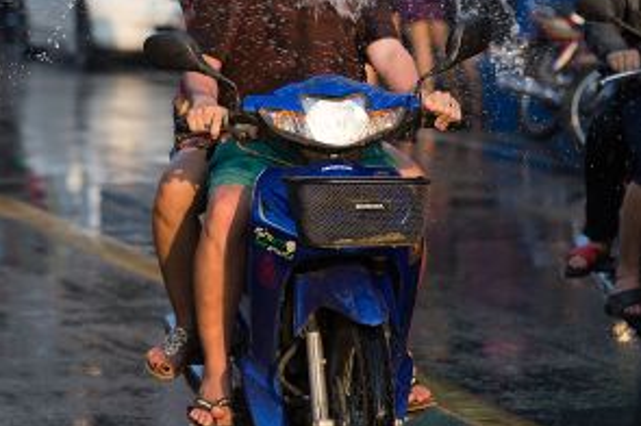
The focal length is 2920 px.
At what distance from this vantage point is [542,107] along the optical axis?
1712cm

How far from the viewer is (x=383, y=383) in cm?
685

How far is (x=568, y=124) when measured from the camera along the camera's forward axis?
52.5ft

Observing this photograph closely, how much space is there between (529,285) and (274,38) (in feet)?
13.3

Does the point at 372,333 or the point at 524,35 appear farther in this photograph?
the point at 524,35

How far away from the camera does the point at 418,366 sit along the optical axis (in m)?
9.66

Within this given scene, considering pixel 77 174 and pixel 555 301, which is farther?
pixel 77 174

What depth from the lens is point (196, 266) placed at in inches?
294

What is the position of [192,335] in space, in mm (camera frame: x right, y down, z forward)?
(-339, 325, 7739)

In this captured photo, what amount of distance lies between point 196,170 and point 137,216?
240 inches

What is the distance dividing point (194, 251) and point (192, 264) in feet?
0.12

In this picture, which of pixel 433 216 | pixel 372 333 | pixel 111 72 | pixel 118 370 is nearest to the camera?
pixel 372 333

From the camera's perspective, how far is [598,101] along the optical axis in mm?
9675

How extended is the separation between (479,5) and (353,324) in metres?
4.99

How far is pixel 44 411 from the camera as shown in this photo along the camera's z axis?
8780mm

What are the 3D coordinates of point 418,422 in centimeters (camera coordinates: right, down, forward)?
(29, 62, 863)

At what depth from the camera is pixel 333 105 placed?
280 inches

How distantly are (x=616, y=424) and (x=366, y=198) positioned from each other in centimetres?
197

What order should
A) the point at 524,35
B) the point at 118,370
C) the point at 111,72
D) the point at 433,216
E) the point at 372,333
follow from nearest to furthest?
the point at 372,333
the point at 118,370
the point at 524,35
the point at 433,216
the point at 111,72

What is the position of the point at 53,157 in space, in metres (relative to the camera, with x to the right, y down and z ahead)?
(-1.51, -0.31, 16.49)

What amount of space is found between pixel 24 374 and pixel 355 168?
2.69m

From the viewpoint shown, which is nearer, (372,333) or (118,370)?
(372,333)

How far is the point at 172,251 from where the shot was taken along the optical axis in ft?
25.3
